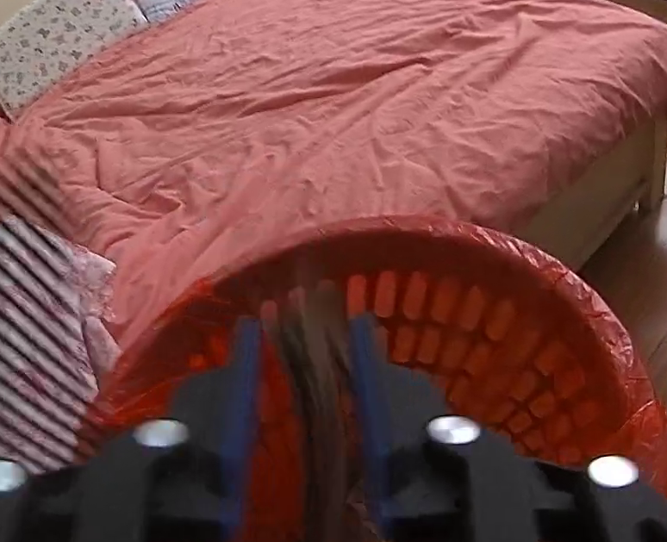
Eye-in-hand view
How big is the depth gap between point (334, 102) and point (390, 414)? I need it in centimetres. Format: JSON
Answer: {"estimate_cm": 86.5}
Distance, point (364, 34) to point (244, 343)? I need it in centimetres. Format: JSON
Answer: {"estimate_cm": 118.8}
point (364, 34) vs point (152, 408), which is further away
Format: JSON
Answer: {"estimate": "point (364, 34)"}
